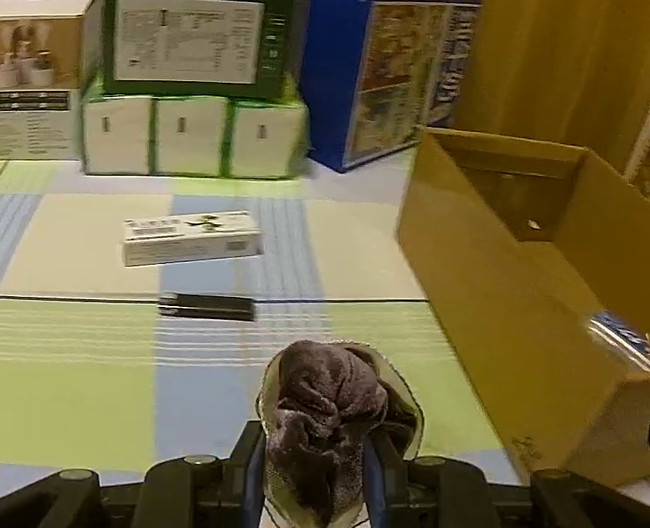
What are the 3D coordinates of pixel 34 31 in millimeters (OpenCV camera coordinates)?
(-314, -257, 530)

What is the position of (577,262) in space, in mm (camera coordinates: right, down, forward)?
(288, -4, 611)

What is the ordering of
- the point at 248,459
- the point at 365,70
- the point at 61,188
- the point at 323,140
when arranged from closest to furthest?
the point at 248,459
the point at 61,188
the point at 365,70
the point at 323,140

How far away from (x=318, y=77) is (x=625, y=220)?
385 mm

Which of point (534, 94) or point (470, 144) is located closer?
point (470, 144)

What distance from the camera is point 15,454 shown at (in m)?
0.319

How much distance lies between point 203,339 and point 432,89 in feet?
1.690

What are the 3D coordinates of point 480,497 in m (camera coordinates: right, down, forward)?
(0.026, 0.038, 0.086)

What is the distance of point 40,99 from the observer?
22.76 inches

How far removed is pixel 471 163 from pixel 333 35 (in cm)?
22.4

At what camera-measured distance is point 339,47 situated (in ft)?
2.069

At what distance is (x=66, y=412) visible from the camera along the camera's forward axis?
0.356 metres

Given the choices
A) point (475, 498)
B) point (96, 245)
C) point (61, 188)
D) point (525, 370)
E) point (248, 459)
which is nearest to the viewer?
point (475, 498)

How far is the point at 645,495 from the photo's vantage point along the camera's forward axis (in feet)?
1.198

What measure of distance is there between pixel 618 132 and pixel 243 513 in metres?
1.165

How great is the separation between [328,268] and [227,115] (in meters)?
0.210

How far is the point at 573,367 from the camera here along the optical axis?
0.317m

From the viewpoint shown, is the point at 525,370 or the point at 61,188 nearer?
the point at 525,370

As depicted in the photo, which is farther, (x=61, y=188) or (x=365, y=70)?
(x=365, y=70)

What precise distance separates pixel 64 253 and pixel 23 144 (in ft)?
0.678

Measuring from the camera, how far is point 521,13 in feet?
2.744

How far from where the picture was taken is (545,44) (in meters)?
0.881

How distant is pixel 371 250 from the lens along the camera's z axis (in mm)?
582
